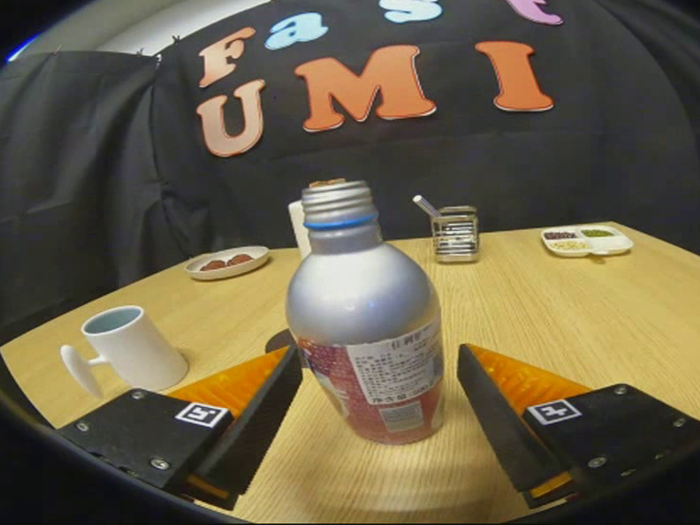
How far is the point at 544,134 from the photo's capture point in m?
0.63

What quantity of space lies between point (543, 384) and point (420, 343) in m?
0.06

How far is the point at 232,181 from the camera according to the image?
38.13 inches

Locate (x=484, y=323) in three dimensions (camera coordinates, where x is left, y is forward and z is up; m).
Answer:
(-0.138, 0.296, -0.075)

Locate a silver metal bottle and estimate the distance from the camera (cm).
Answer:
(367, 319), 11.7 cm

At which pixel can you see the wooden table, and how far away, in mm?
[610,327], 219 mm

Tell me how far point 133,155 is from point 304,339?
1.18 meters

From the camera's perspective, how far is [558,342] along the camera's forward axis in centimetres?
22.8

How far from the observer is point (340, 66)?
28.03 inches

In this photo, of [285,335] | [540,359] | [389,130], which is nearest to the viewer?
[540,359]

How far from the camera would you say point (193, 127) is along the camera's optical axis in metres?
0.93

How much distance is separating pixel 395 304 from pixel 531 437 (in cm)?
7.6

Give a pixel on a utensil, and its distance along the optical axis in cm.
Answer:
(456, 233), 50.4 cm

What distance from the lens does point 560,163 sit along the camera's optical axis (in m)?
0.65

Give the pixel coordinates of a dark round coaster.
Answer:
(278, 340)

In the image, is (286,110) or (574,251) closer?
(574,251)

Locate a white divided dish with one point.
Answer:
[588,242]

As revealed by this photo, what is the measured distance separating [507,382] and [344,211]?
0.10 meters

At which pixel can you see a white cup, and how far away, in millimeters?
[130,349], 223 millimeters

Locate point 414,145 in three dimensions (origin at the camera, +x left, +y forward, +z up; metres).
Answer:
(-0.166, 0.755, 0.352)

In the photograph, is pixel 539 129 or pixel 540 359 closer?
pixel 540 359

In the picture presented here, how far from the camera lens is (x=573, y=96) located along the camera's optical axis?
0.55 metres

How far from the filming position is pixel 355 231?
4.85 inches
